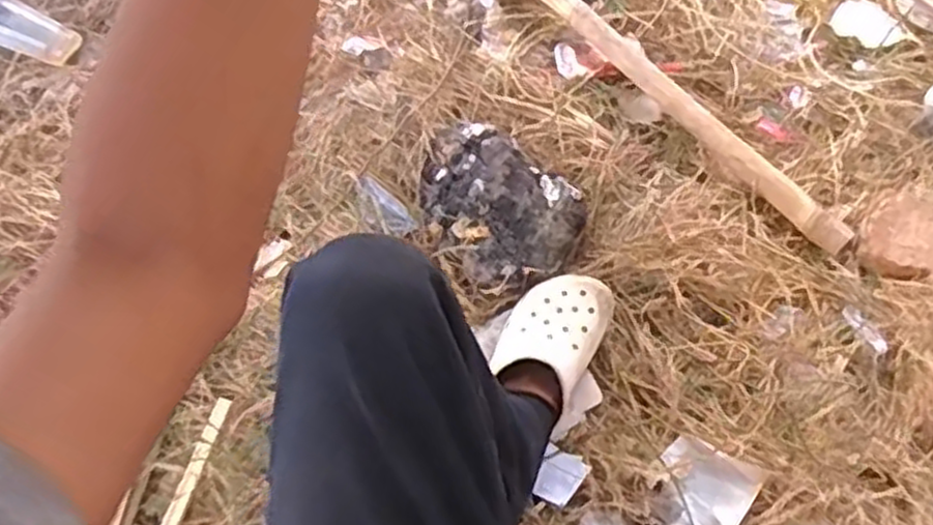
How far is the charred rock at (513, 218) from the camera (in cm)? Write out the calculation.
Endpoints: (485, 125), (485, 292)
Actual span ≈ 20.9 cm
Span in the image = 292 - 125 = 167 px
Focal length ≈ 780 px
Depth = focal length × actual span / span in the image = 780 × 20.9 / 167 = 97.6 cm
